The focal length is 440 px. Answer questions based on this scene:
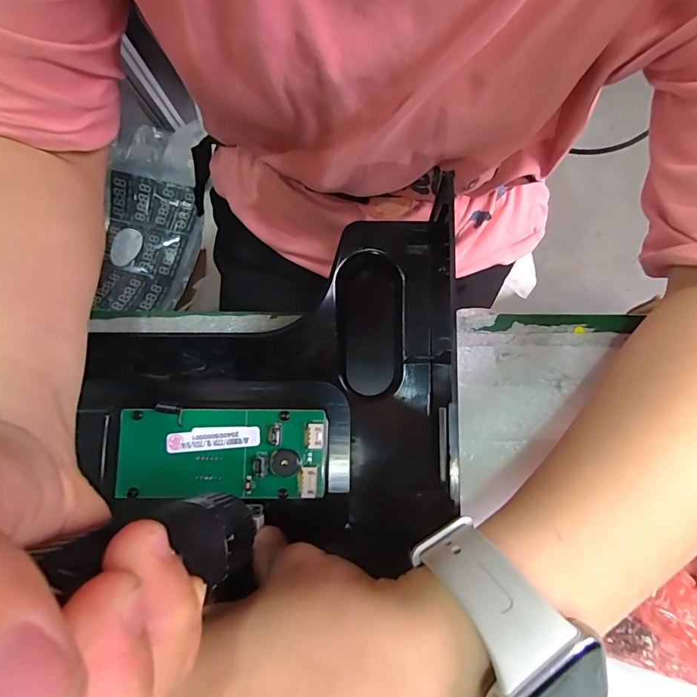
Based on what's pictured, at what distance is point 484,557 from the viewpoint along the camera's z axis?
131mm

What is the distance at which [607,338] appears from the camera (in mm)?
240

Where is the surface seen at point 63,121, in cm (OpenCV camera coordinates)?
(-14.7, -11.7, 23.6)

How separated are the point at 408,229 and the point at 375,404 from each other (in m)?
0.10

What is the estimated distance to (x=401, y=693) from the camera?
120mm

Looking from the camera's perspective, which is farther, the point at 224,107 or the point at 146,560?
the point at 224,107

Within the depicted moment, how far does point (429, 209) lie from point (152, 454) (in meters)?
0.27

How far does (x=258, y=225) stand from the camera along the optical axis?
416 millimetres

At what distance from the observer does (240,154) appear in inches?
16.20

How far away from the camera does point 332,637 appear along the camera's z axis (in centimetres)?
13.2

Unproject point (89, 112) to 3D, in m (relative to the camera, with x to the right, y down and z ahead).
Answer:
(-0.142, -0.130, 0.250)

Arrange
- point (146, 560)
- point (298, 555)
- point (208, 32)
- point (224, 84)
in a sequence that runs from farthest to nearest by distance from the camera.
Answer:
point (224, 84) > point (208, 32) > point (298, 555) > point (146, 560)

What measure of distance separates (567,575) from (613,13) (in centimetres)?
21.8

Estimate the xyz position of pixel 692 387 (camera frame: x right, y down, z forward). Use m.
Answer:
(0.128, 0.015, 0.155)

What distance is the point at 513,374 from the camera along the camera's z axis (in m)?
0.24

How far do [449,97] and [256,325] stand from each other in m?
0.16

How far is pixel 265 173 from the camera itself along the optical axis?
39.5 cm

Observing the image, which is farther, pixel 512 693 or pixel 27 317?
pixel 27 317

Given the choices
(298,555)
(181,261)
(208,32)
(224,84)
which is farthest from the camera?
(181,261)

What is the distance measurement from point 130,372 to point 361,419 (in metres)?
0.13

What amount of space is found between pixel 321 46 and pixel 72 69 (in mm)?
125

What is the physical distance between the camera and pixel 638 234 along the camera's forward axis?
99.9cm

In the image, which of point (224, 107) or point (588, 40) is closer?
point (588, 40)
